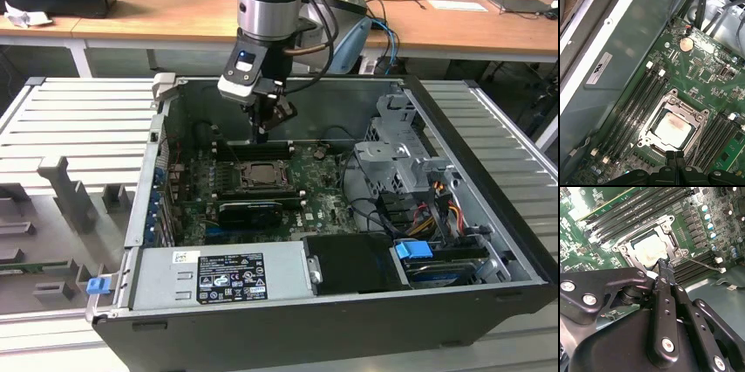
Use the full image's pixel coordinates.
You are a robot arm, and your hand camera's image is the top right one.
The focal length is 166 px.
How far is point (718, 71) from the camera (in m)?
0.243
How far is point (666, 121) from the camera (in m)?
0.238
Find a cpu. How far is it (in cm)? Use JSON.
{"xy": [671, 128], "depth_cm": 23.8}
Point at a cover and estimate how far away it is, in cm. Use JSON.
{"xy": [687, 108], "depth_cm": 23.9}
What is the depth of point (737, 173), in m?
0.240
